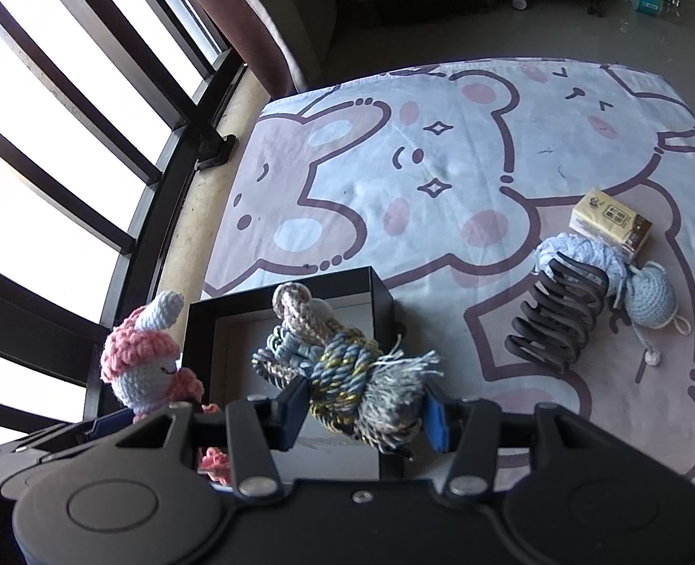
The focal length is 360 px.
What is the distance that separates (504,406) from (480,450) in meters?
0.229

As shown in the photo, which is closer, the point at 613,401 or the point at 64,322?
the point at 613,401

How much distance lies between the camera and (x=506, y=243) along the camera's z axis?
317 mm

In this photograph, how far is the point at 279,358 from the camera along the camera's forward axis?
145 millimetres

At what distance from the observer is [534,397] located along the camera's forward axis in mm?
253

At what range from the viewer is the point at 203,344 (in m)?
0.344

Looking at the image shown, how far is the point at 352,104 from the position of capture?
0.478 meters

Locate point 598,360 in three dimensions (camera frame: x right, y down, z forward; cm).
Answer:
(21.2, 6.4, 24.4)

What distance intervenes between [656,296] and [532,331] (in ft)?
0.374

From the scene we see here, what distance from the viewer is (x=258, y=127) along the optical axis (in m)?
0.553

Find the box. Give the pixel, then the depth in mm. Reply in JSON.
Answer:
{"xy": [378, 294], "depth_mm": 281}

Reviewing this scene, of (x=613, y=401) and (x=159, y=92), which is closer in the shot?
(x=613, y=401)

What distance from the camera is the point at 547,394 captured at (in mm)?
250

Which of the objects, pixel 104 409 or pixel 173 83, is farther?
pixel 173 83

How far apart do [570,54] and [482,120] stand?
597 millimetres

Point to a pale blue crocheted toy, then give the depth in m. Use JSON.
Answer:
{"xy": [648, 294], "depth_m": 0.210}

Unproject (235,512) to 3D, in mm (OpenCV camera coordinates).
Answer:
(-19, 38, 49)

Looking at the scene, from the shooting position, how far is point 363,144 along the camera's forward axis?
1.440ft

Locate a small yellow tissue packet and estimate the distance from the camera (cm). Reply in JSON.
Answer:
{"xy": [609, 224], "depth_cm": 25.6}

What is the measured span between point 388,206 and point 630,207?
269mm
